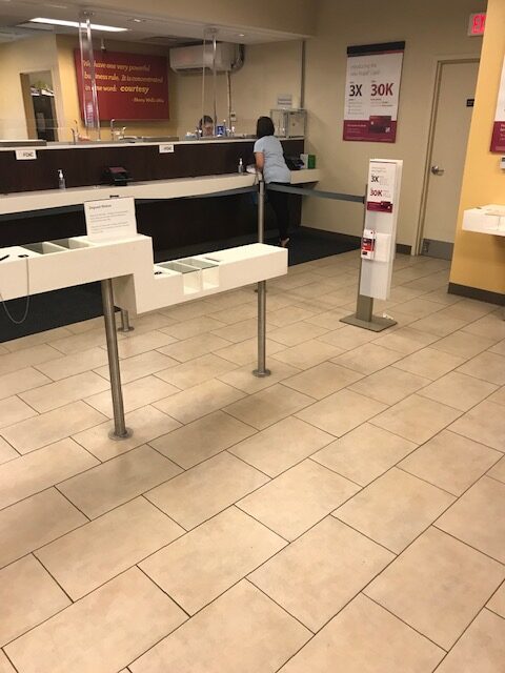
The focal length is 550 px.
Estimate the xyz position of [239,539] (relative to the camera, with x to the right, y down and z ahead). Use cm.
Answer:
(-5, 83, 224)

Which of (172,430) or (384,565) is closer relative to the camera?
(384,565)

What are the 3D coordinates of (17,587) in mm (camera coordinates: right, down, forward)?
(-857, 914, 2012)

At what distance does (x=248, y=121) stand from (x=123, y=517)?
6.84m

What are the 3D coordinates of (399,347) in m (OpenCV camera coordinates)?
(1.09, 0.08, 4.11)

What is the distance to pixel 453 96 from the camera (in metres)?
5.95

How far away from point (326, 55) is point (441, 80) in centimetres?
160

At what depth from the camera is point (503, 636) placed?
183 cm

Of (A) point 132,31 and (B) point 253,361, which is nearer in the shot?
(B) point 253,361

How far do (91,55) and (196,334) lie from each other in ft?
11.9

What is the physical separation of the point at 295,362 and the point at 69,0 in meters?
4.14

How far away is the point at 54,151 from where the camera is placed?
5035 mm

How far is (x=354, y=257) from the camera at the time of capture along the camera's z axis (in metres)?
6.62

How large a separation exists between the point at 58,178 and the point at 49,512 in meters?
3.65

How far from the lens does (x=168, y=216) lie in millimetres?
6152

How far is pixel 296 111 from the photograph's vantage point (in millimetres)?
7215

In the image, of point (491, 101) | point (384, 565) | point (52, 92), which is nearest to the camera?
point (384, 565)

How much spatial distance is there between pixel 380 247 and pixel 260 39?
4.50 metres

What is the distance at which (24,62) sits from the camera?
27.5ft

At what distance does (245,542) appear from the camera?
2.23m

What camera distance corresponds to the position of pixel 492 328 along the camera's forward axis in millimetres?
4453

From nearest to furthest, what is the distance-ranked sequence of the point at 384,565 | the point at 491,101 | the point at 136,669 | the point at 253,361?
the point at 136,669 → the point at 384,565 → the point at 253,361 → the point at 491,101

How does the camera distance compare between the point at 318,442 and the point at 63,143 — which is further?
the point at 63,143
